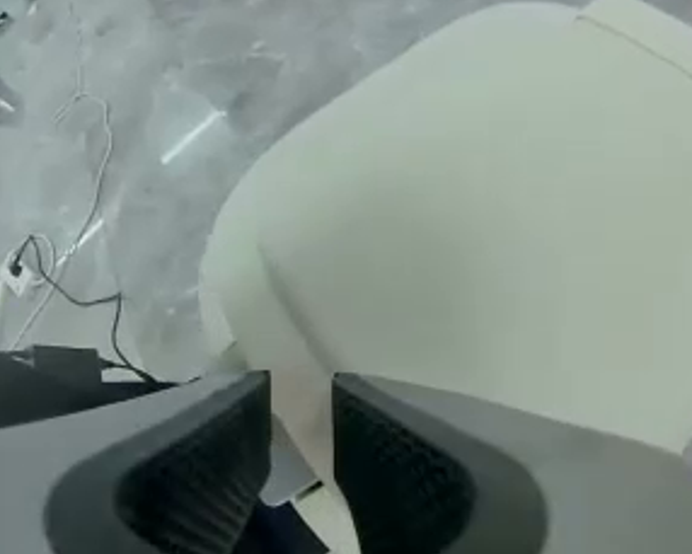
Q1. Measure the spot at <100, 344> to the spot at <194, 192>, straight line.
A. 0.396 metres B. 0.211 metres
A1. A

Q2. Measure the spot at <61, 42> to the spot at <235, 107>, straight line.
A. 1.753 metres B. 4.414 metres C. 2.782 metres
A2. A

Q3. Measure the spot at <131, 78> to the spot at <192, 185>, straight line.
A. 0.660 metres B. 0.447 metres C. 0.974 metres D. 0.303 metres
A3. A

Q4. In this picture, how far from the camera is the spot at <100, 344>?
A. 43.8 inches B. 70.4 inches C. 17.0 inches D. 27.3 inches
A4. D

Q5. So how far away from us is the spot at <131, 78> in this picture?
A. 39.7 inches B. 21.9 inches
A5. A

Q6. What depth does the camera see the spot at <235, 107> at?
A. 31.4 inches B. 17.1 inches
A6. A

